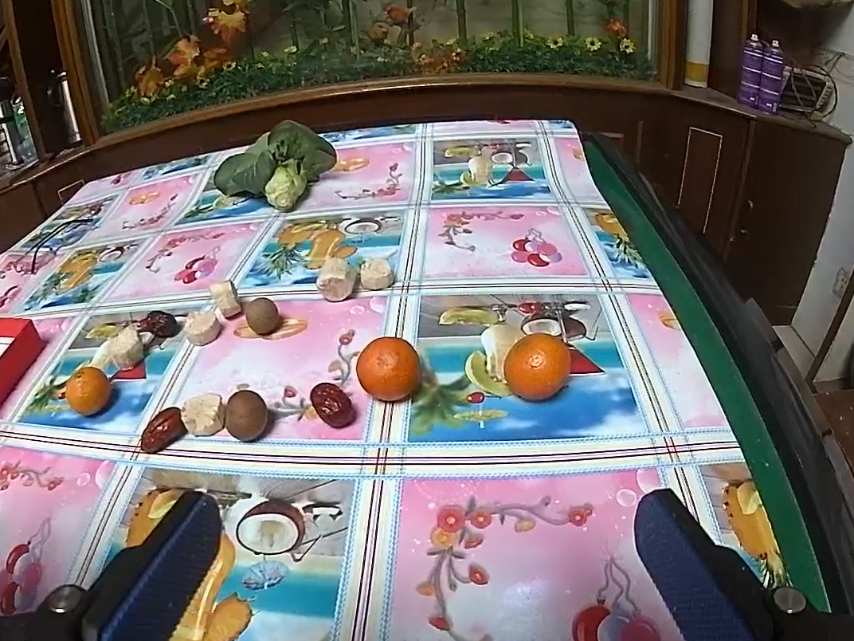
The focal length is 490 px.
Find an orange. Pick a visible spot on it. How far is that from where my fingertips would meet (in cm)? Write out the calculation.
Where the fingertips would meet: at (430, 491), depth ≈ 12.9 cm
Orange: at (535, 367), depth ≈ 24.2 cm
Ahead = object depth - fingertip depth = 24.2 - 12.9 = 11.3 cm
Right of the fingertips ≈ 5.4 cm
Down from the fingertips ≈ -3.0 cm
Total distance = √(ahead² + right² + down²) = √(11.3² + 5.4² + (-3.0)²) = 12.9 cm
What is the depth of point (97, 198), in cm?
59.4
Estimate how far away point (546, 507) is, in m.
0.20
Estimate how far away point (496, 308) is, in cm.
31.9
